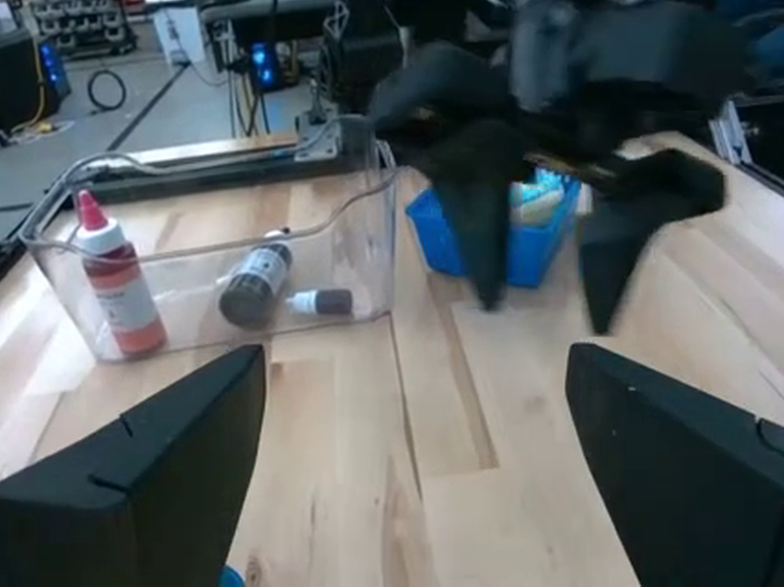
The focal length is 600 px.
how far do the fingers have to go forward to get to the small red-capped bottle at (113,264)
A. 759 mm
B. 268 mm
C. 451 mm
B.
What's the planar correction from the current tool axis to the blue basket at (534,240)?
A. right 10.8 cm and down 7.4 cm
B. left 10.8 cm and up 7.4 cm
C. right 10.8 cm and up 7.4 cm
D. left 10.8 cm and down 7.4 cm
A.
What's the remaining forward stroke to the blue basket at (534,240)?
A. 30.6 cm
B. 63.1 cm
A.
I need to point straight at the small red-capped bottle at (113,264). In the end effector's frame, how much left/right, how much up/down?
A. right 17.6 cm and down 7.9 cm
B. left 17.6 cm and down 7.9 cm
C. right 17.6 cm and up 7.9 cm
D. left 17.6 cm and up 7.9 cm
B.
